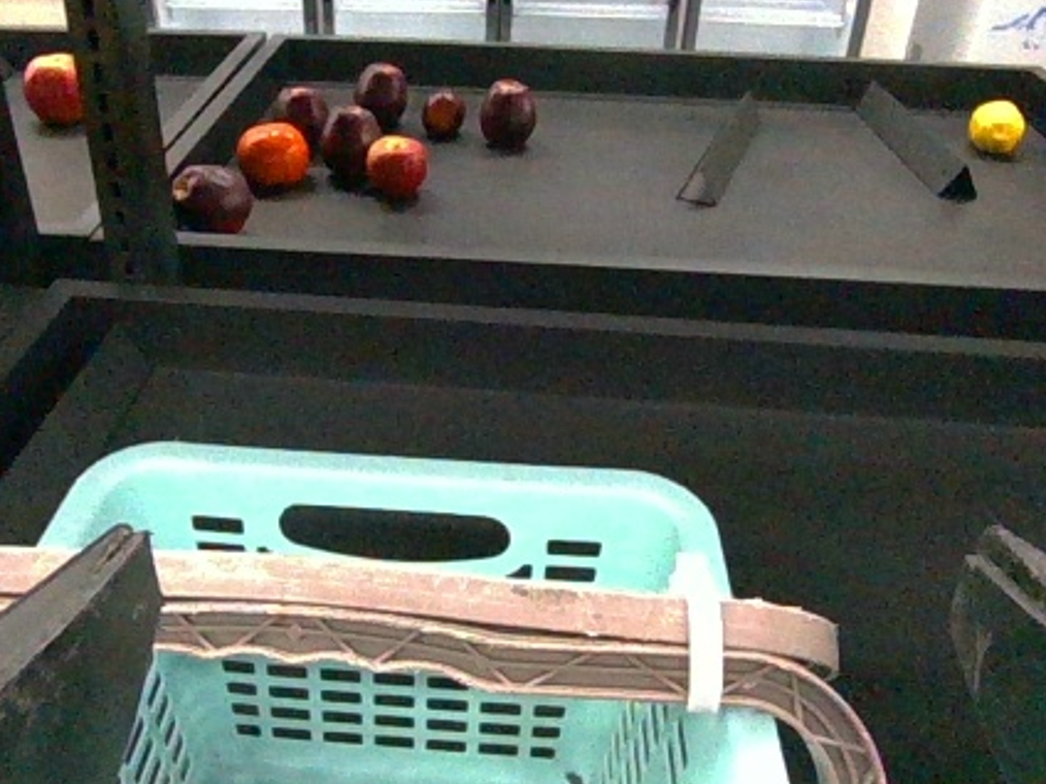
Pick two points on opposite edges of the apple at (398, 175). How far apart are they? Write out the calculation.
True span: about 7.8 cm
Endpoints: (398, 136), (398, 200)
Apparent span = 200 - 136 = 64 px
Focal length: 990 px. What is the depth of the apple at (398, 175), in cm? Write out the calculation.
Distance from the camera = focal length * true span / apparent span = 990 * 7.8 / 64 = 120.7 cm
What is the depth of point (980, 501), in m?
0.735
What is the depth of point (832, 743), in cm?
23.7
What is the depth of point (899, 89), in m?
1.515
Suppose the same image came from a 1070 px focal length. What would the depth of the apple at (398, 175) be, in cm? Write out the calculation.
Distance from the camera = focal length * true span / apparent span = 1070 * 7.8 / 64 = 130.4 cm
